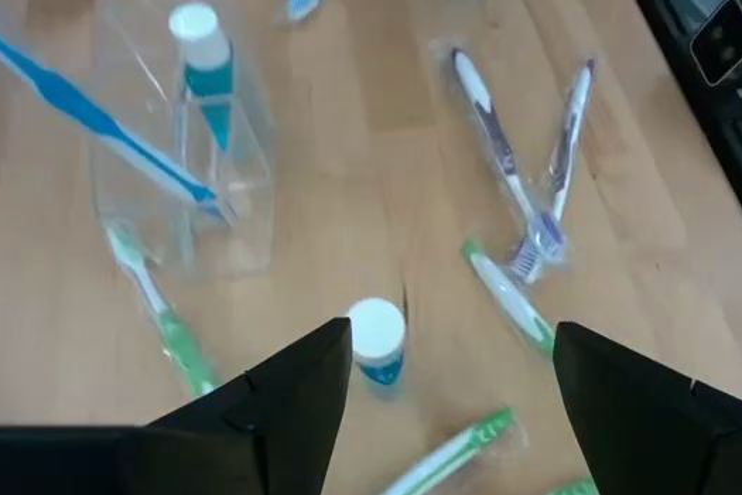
If the robot's rightward approach in the camera view was meant to end in line with the small blue bottle at 209,71, which error did it make, stopped short or overshot?
overshot
If only the right half of the picture were kept, would the white cap at 197,30 be cropped out?
yes
Suppose the image is cut down the middle and the two halves trade places. Would the small blue bottle at 209,71 then sit in the right-hand half?
yes
